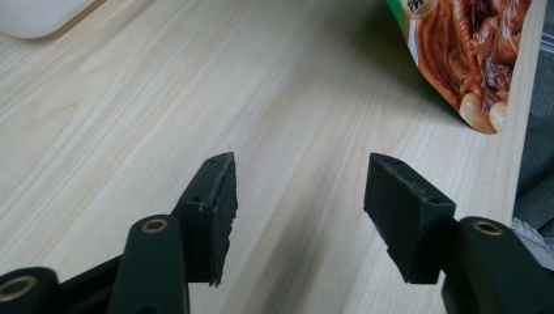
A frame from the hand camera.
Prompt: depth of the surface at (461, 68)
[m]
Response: The camera is 0.152m from the surface at (461, 68).

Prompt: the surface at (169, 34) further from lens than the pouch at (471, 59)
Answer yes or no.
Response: yes

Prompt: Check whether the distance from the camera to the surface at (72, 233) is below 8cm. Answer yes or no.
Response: no

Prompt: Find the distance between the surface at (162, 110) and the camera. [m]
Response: The surface at (162, 110) sits about 0.162m away.

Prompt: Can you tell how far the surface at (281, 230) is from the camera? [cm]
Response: 13.6cm, roughly.

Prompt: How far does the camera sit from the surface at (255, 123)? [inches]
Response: I'd say 6.3in.

